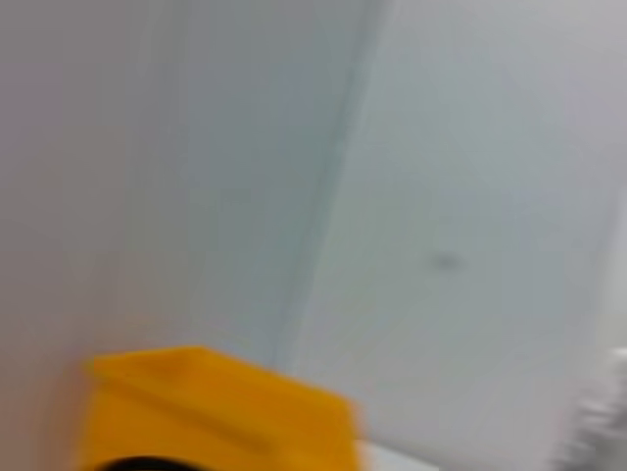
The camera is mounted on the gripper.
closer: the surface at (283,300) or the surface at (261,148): surface at (261,148)
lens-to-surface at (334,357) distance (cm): 89.6
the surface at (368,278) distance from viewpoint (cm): 88.2
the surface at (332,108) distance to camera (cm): 78.2
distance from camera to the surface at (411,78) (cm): 87.4
